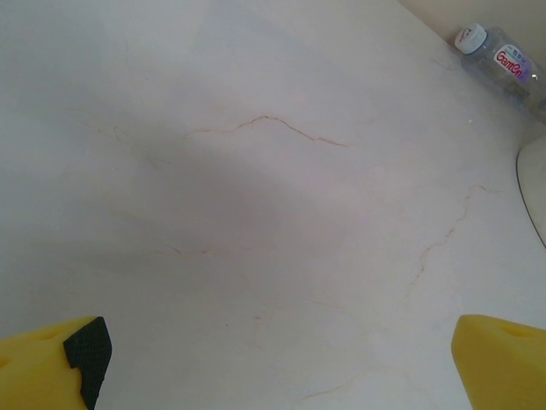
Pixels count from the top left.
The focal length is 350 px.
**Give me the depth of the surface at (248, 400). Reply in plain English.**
The z-distance from the camera to the surface at (248, 400) is 154 millimeters.

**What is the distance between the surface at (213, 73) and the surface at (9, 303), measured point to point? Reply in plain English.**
A string stretched from the surface at (213, 73) to the surface at (9, 303) would measure 163 millimeters.

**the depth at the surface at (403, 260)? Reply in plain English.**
Along the camera's viewing axis, the surface at (403, 260) is 246 millimeters out.

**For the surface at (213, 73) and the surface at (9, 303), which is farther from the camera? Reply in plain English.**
Of the pair the surface at (213, 73) and the surface at (9, 303), the one farther out is the surface at (213, 73).

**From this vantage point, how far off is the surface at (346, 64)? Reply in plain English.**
The surface at (346, 64) is at a depth of 308 millimeters.

